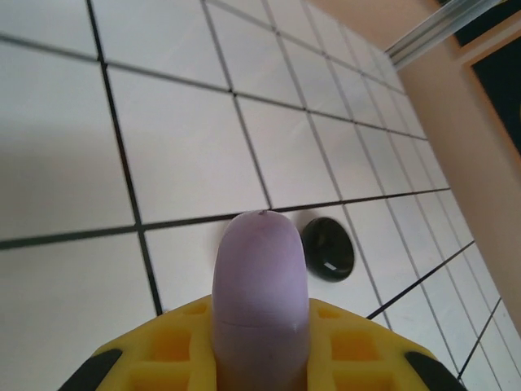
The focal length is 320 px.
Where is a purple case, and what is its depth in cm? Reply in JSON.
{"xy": [260, 285], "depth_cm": 6.0}
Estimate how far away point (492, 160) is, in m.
0.601
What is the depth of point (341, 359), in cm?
7.0
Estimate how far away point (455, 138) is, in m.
0.641
